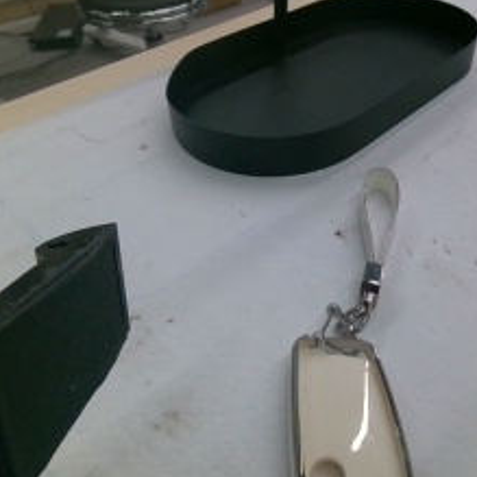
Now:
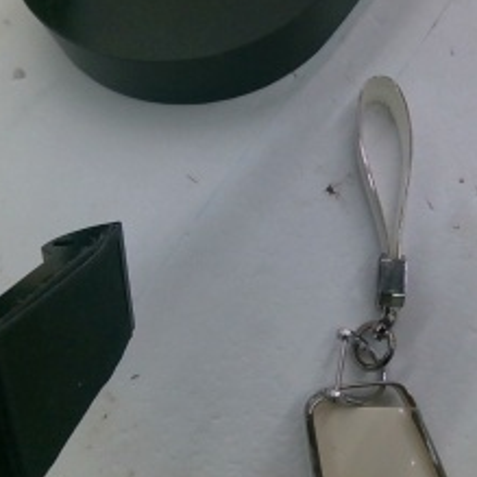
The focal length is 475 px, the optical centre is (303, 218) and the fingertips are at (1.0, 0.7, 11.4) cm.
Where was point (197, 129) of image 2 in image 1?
[252, 189]
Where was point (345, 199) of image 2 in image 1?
[348, 240]
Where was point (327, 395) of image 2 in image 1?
[310, 337]
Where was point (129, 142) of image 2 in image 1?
[204, 190]
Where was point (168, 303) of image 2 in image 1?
[207, 282]
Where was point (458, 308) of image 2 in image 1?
[422, 313]
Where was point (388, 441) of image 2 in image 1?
[354, 381]
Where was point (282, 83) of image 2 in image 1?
[316, 174]
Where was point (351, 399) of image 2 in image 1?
[330, 347]
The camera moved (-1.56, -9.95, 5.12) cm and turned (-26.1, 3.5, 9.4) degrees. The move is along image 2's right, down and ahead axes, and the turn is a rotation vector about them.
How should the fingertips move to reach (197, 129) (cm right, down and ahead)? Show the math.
In image 1: (252, 189)
Lens distortion: small
With the camera's turn undone = (252, 189) rotated by (26.1, -3.5, -9.4) degrees = (188, -39)
Disparity in y = -39 − 129 = -168 px
Pixels from centre = -39 − 218 = -257 px
Depth = (focal length × move down − pixels from centre × move ahead) / disparity = (475 × (-9.95) − (-257) × 5.12) / (-168) = (-4726.25 − (-1315.84)) / (-168) = -3410.41 / (-168) = 20.3 cm
Right of the camera = (x − centre x) × depth / focal length = (197 − 303) × 20.3 / 475 = -4.5 cm
Down from the camera = (y − centre y) × depth / focal length = (129 − 218) × 20.3 / 475 = -3.8 cm
From the fingertips = (right, down, depth) − fingertips = (-4.5, -3.8, 20.3) − (1.0, 0.7, 11.4) = (-5.5, -4.5, 8.9) cm
Would the fingertips close on that exact spot? no
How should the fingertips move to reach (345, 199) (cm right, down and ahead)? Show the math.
In image 1: (348, 240)
Lens distortion: small
With the camera's turn undone = (348, 240) rotated by (26.1, -3.5, -9.4) degrees = (305, 7)
Disparity in y = 7 − 199 = -192 px
Pixels from centre = 7 − 218 = -211 px
Depth = (focal length × move down − pixels from centre × move ahead) / disparity = (475 × (-9.95) − (-211) × 5.12) / (-192) = (-4726.25 − (-1080.32)) / (-192) = -3645.93 / (-192) = 19.0 cm
Right of the camera = (x − centre x) × depth / focal length = (345 − 303) × 19.0 / 475 = 1.7 cm
Down from the camera = (y − centre y) × depth / focal length = (199 − 218) × 19.0 / 475 = -0.8 cm
From the fingertips = (right, down, depth) − fingertips = (1.7, -0.8, 19.0) − (1.0, 0.7, 11.4) = (0.7, -1.5, 7.6) cm
Would the fingertips close on that exact spot? no
